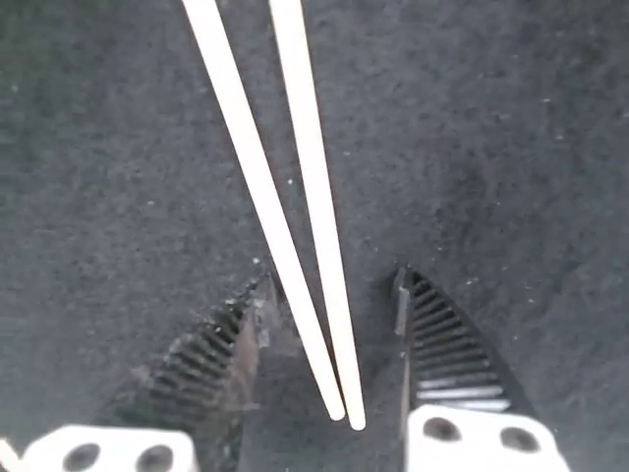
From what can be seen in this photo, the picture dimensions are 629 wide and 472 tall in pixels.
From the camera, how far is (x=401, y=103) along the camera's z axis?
106mm

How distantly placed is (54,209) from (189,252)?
0.031 meters

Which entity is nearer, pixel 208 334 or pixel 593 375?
pixel 208 334

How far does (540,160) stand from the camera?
0.117m

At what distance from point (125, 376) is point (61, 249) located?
0.039 m

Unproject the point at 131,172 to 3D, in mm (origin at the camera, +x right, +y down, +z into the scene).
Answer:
(-41, -13, 102)

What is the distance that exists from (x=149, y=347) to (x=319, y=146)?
0.069 meters

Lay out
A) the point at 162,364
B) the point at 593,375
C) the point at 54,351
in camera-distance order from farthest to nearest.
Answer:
1. the point at 593,375
2. the point at 54,351
3. the point at 162,364

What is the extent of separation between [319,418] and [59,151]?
10.1 centimetres

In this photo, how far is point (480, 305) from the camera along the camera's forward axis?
0.428 feet

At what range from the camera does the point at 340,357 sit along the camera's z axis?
0.419 ft

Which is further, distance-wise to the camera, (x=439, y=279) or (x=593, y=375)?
(x=593, y=375)

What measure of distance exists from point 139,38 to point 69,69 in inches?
0.62

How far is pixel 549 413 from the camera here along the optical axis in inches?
5.97

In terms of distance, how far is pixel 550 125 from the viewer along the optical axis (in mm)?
114

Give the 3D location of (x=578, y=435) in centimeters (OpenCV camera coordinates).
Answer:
(9.6, 7.3, 15.9)

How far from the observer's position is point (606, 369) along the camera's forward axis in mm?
149

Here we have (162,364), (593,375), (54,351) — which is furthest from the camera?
(593,375)

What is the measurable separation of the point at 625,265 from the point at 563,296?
2.1cm

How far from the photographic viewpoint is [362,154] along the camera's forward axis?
0.109 meters

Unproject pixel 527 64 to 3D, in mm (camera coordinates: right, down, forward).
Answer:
(52, -40, 107)

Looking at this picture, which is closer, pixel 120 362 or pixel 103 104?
pixel 103 104

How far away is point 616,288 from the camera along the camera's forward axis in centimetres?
13.7
